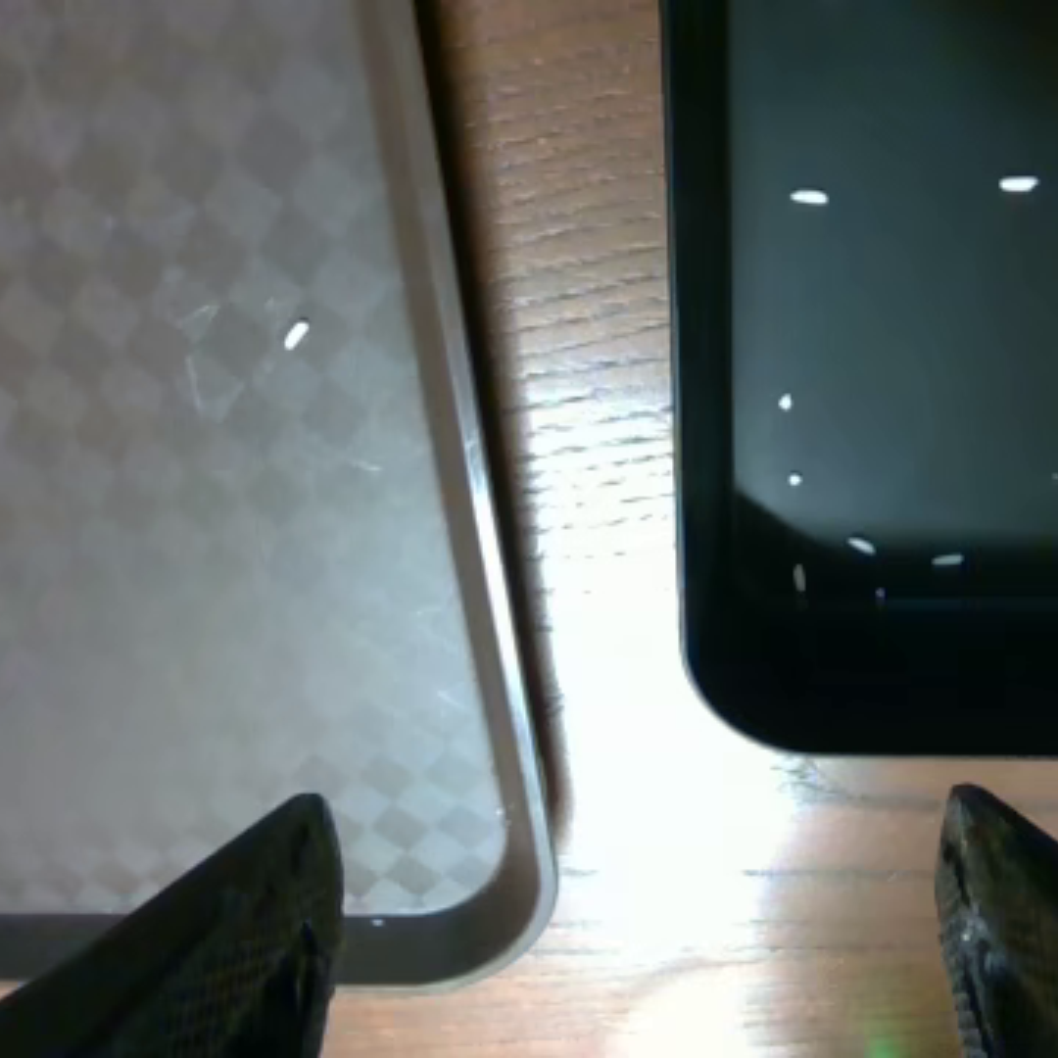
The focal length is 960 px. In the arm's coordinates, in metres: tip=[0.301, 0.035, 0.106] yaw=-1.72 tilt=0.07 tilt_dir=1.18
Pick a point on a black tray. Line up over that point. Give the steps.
Black tray: at (1003, 383)
Spot straight below the gripper: (663, 463)
Error right in the image ~ 0.067 m
Error up in the image ~ 0.020 m
Image right, in the arm's axes = (cos(yaw), sin(yaw)) = (cos(-1.72), sin(-1.72)) = (-0.149, -0.989)
Image up, in the arm's axes = (-sin(yaw), cos(yaw)) = (0.989, -0.149)
Move = error right * image right + error up * image up = 0.067 * (-0.149, -0.989) + 0.020 * (0.989, -0.149) = (0.010, -0.069) m
Goal = tip + move = (0.301, 0.035) + (0.010, -0.069) = (0.311, -0.034) m
Distance to move = sqrt(0.010**2 + (-0.069)**2) = 0.070 m
Already lined up (within 0.02 m)? 0.070 >= 0.02, so no
